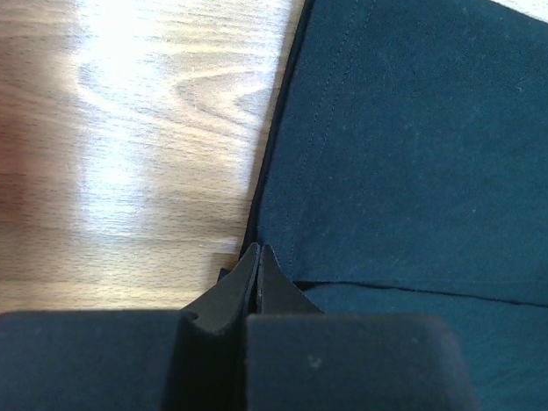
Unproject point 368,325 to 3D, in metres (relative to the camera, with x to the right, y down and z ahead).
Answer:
(0.009, 0.011, 0.033)

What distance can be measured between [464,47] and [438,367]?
0.16 metres

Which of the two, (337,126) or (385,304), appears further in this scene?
(385,304)

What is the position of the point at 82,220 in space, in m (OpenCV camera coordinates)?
(-0.081, 0.006, 0.143)

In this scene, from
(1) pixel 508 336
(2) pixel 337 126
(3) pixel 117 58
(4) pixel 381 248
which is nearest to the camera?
(3) pixel 117 58

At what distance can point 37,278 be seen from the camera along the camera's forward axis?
0.15 metres

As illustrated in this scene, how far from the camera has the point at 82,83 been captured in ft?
0.41

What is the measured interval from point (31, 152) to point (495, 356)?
11.52 inches

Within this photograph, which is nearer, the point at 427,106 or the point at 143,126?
the point at 143,126

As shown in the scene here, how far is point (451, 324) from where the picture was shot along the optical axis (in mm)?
209

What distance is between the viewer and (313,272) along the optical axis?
0.17 m

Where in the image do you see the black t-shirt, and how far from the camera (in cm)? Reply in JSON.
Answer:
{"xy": [413, 151], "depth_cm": 16.2}

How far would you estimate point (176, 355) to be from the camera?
3.7 centimetres

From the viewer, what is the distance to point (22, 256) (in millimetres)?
144

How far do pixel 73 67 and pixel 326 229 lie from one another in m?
0.12

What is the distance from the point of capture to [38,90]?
122 millimetres

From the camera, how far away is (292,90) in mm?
139

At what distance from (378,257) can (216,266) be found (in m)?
0.08
